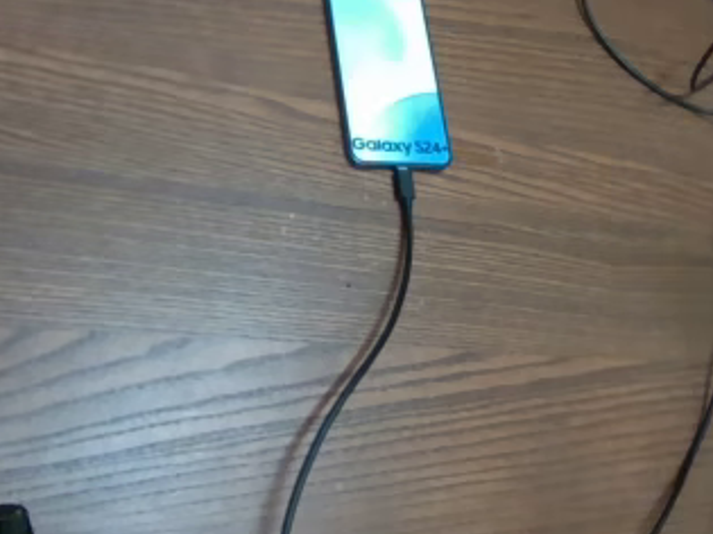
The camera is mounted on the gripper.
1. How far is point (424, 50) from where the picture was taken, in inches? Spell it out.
twenty-one inches
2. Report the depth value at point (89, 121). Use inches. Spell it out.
seventeen inches
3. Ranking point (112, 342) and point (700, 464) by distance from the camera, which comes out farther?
point (700, 464)
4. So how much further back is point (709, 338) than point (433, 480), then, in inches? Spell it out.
five inches
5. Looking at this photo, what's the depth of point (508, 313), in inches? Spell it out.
nineteen inches
